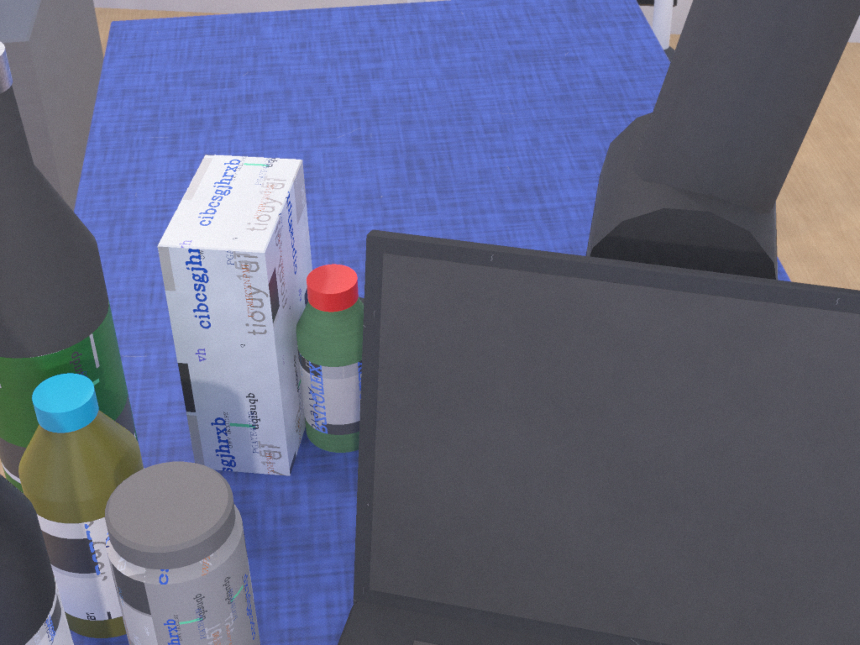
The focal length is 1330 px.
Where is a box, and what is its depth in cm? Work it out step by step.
Position in the image: (240, 310)
Opposite edges: (226, 470), (239, 156)
Apparent size = √((239 − 226)² + (470 − 156)²) = 314 px
True size ≈ 19.2 cm
Depth = focal length × true size ÷ apparent size = 1330 × 19.2 ÷ 314 = 81.3 cm
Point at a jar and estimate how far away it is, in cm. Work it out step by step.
Position in the image: (180, 558)
Opposite edges: (110, 568), (245, 548)
Apparent size = √((245 − 110)² + (568 − 548)²) = 136 px
True size ≈ 6.2 cm
Depth = focal length × true size ÷ apparent size = 1330 × 6.2 ÷ 136 = 60.6 cm
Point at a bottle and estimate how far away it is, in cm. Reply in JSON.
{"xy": [332, 358], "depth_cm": 79.0}
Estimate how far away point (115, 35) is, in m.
1.323
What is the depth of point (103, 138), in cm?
115.9
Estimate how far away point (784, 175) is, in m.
0.684
